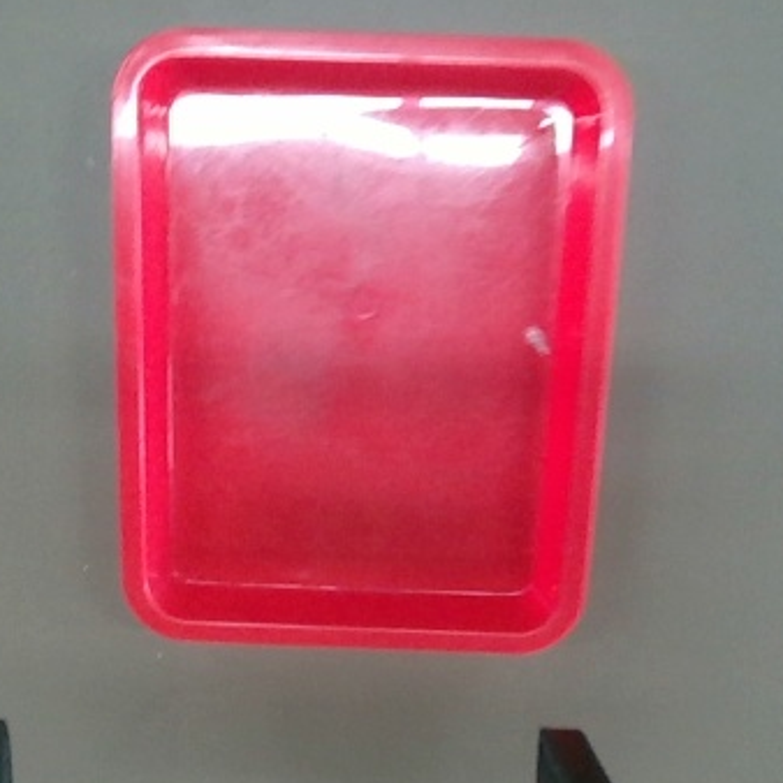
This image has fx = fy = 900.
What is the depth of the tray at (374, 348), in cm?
49.0
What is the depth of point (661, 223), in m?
0.491
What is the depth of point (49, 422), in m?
0.524
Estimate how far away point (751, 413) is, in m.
0.512
